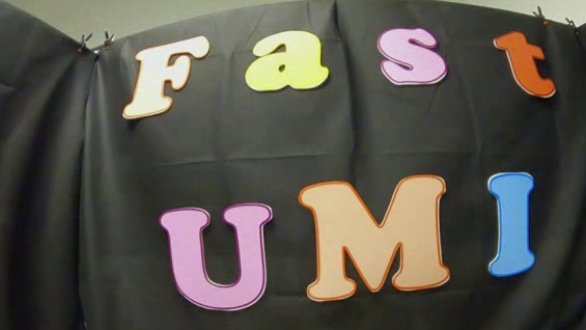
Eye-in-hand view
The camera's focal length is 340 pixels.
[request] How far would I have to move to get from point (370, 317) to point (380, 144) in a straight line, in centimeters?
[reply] roughly 46.1 centimeters
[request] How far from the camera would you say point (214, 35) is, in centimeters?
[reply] Looks like 95.1 centimeters.
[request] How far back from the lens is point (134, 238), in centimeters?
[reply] That's 78.7 centimeters.
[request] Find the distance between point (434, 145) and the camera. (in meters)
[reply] 0.760 meters, roughly.
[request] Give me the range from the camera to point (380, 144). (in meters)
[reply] I'd say 0.777 meters.
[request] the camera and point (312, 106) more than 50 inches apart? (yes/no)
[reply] no
